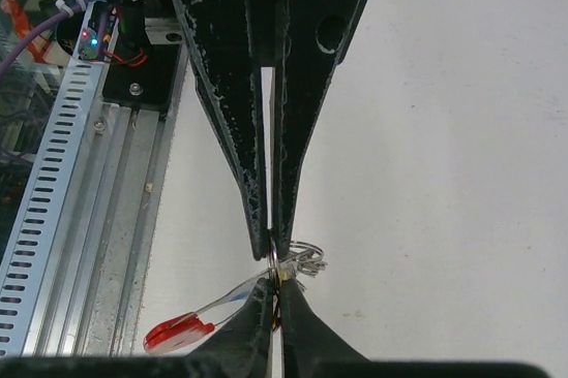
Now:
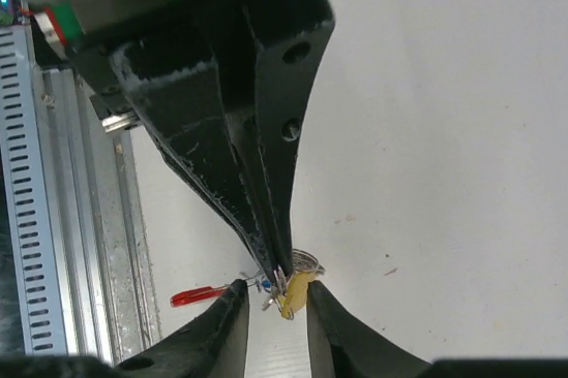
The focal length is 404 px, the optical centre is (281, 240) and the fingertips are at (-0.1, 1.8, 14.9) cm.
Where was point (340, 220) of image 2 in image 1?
[349, 314]
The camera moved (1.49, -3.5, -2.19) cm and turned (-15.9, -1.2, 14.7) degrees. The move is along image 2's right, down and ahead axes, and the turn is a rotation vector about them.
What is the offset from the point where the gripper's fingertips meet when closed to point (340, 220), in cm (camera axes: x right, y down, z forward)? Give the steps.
In image 1: (349, 314)
Lens distortion: small
Without the rotation = (349, 314) rotated by (15.9, 1.2, -14.7) degrees = (359, 182)
Disparity in y = 182 - 220 = -38 px
Pixels from centre = 182 - 240 = -58 px
Depth = (focal length * move down - pixels from centre * move ahead) / disparity = (404 * (-3.5) - (-58) * (-2.19)) / (-38) = (-1414 - 127.02) / (-38) = -1541.02 / (-38) = 40.6 cm
Right of the camera = (x - centre x) * depth / focal length = (340 - 281) * 40.6 / 404 = 5.9 cm
Down from the camera = (y - centre y) * depth / focal length = (220 - 240) * 40.6 / 404 = -2.0 cm
Offset = (right, down, depth) - fingertips = (5.9, -2.0, 40.6) - (-0.1, 1.8, 14.9) = (6.0, -3.8, 25.7) cm
If I closed now, would that point be between the fingertips? no
